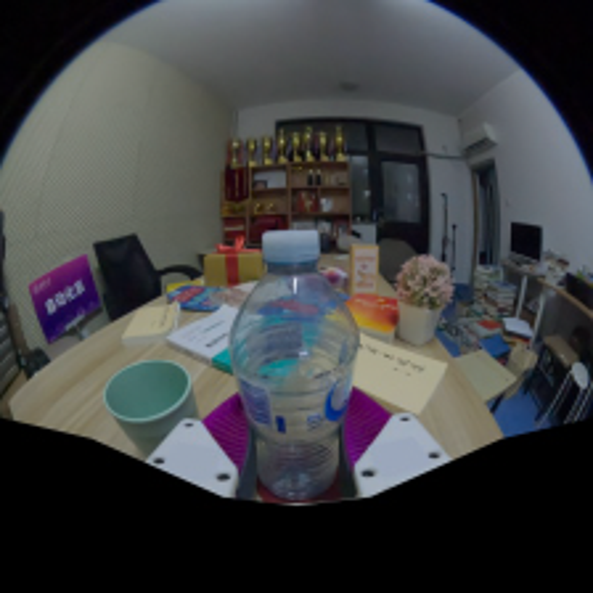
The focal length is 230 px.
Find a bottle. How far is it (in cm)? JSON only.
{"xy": [295, 342], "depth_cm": 8.6}
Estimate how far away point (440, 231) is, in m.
3.067
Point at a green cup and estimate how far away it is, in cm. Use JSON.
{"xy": [146, 398], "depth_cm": 17.5}
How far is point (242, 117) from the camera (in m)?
2.916
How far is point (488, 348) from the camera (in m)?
1.185
